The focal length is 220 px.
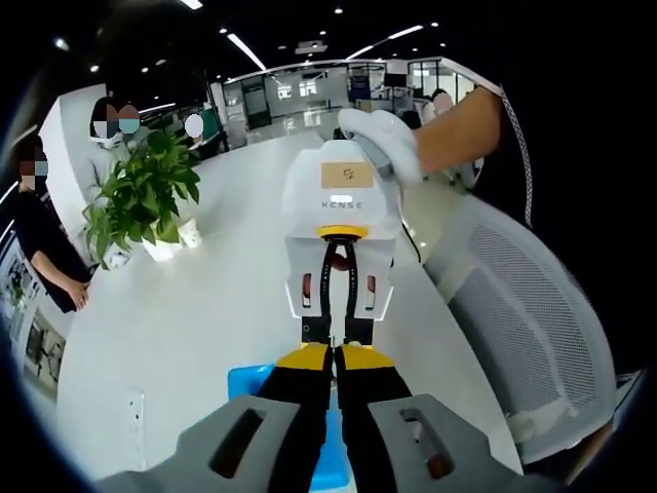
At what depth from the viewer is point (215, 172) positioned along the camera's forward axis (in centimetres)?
102.6

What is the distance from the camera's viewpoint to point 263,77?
3917 mm

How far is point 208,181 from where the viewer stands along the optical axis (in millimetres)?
918

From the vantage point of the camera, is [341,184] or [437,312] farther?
[437,312]

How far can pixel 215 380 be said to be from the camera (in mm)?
251

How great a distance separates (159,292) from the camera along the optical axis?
396 millimetres

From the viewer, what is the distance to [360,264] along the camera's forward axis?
0.162 metres

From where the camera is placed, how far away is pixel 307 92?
14.260 ft

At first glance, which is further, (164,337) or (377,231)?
(164,337)

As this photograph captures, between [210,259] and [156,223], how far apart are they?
0.169m

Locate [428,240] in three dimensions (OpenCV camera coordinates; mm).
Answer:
(705, -45, 1485)

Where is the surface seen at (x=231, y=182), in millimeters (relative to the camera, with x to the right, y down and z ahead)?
(-441, -281, 840)

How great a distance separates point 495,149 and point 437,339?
30.3 cm

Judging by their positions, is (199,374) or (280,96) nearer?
(199,374)

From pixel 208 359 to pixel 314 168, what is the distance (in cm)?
34.5

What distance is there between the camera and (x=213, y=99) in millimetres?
1153

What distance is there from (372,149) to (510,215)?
0.909 feet

